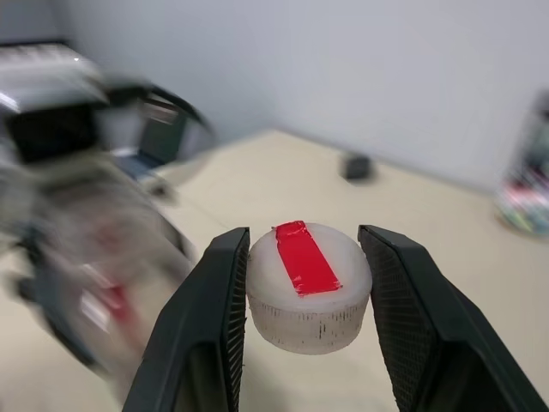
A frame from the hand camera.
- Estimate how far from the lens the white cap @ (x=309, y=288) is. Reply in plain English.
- Measured from the camera, the white cap @ (x=309, y=288) is 3.2 inches away.
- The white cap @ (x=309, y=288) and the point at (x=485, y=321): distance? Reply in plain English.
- The Euclidean distance from the white cap @ (x=309, y=288) to the point at (x=485, y=321) measures 1.4 inches.
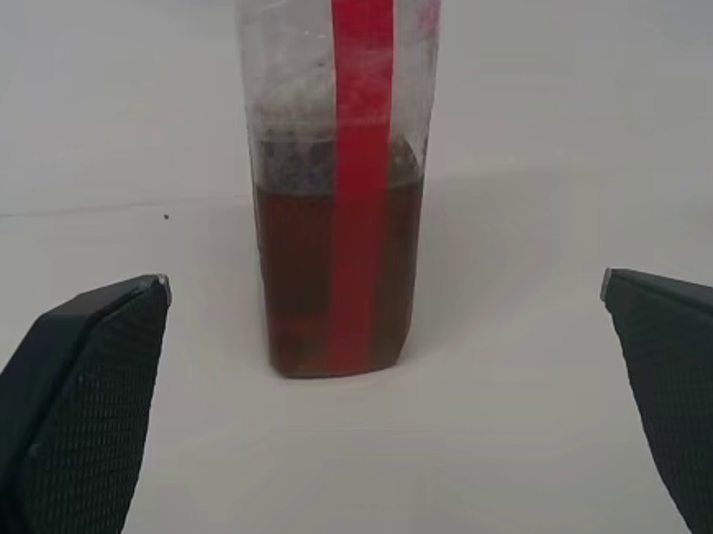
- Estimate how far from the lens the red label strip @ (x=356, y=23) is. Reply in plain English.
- Measured from the camera, the red label strip @ (x=356, y=23) is 5.3 inches away.
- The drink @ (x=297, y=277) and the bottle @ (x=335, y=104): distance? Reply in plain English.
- The Euclidean distance from the drink @ (x=297, y=277) to the bottle @ (x=335, y=104) measures 1.8 inches.
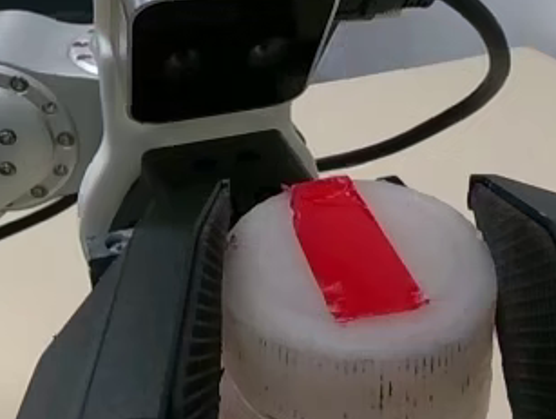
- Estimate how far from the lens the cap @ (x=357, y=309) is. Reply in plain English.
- Measured from the camera, the cap @ (x=357, y=309) is 3.3 inches away.
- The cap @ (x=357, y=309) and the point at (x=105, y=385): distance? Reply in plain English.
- The Euclidean distance from the cap @ (x=357, y=309) to the point at (x=105, y=385) measures 1.3 inches.
